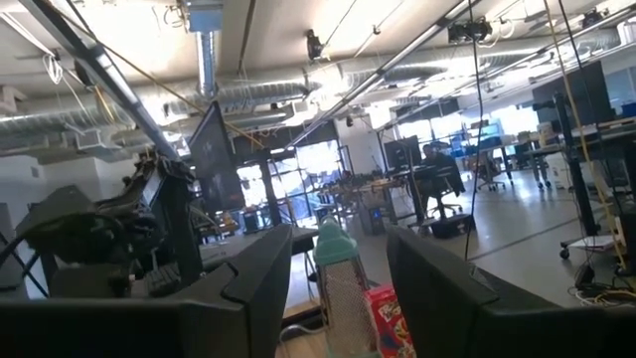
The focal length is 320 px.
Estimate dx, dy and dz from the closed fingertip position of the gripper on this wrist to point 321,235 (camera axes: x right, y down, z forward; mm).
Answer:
(1, 78, 465)

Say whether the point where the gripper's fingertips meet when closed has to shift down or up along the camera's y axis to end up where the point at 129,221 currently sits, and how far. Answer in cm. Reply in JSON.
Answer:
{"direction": "down", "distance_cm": 3.3}

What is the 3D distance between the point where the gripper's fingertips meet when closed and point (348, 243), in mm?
471

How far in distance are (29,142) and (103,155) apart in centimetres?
95.3

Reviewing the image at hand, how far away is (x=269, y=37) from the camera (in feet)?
12.30

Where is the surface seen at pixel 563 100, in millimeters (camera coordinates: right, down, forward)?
(1786, -572, 2290)

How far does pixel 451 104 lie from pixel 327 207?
2683mm

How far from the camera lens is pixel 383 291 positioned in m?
0.51

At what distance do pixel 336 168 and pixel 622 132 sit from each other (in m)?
3.45

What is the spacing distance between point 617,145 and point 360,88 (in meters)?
3.18

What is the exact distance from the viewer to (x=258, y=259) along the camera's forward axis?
3.04 inches

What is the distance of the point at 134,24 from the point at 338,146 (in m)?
3.18

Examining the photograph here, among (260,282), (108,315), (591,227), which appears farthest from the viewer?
(591,227)

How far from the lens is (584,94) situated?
86.72 inches

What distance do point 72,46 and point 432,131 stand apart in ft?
15.31

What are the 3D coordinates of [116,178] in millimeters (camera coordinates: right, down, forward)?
(-3013, -33, 4865)

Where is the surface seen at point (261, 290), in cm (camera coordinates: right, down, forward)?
(-1.2, 2.4, 7.0)

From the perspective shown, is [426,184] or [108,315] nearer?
[108,315]

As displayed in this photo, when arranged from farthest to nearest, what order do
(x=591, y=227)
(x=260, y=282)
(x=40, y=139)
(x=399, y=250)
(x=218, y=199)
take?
(x=40, y=139)
(x=591, y=227)
(x=218, y=199)
(x=399, y=250)
(x=260, y=282)

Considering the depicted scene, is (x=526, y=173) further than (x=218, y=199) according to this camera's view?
Yes

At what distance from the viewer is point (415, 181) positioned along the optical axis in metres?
4.57

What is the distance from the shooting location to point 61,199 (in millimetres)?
343

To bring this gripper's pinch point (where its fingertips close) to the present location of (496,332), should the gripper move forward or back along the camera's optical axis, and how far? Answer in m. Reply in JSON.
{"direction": "back", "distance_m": 0.056}

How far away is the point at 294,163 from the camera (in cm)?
521.3

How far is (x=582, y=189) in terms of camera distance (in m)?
2.78

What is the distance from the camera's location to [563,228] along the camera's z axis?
3491mm

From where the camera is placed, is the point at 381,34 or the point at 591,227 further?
the point at 381,34
